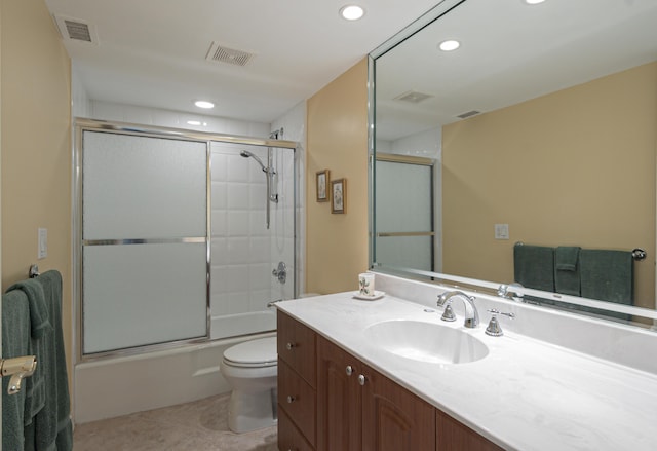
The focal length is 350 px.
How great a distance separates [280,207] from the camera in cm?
331

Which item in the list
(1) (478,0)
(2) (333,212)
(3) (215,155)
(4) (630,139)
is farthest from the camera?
(3) (215,155)

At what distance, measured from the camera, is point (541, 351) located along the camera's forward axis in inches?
44.3

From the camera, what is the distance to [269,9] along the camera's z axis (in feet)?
5.42

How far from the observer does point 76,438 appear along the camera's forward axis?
2.03 meters

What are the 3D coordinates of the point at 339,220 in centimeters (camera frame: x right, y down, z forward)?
(7, -3, 239)

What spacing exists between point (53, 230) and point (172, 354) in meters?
1.13

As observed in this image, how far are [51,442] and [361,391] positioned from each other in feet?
3.64

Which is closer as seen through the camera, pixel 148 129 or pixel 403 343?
pixel 403 343

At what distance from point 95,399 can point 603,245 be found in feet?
9.14

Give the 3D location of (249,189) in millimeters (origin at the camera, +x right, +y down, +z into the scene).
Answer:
(-775, -355, 3465)

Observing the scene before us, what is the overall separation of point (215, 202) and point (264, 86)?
1.24 m

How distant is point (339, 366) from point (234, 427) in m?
1.25

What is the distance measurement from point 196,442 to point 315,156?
2002 mm

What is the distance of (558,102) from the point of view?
3.92 ft

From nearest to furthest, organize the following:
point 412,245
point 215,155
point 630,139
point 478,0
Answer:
1. point 630,139
2. point 478,0
3. point 412,245
4. point 215,155

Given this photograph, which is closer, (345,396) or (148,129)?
(345,396)

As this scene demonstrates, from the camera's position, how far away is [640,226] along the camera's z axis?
1022 mm

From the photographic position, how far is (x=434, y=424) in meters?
0.85

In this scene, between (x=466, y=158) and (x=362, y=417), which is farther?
(x=466, y=158)

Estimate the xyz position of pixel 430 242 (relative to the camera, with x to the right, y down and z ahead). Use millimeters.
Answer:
(513, 88, 1765)

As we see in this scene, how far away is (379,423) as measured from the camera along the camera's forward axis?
41.6 inches

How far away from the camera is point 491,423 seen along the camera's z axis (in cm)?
74
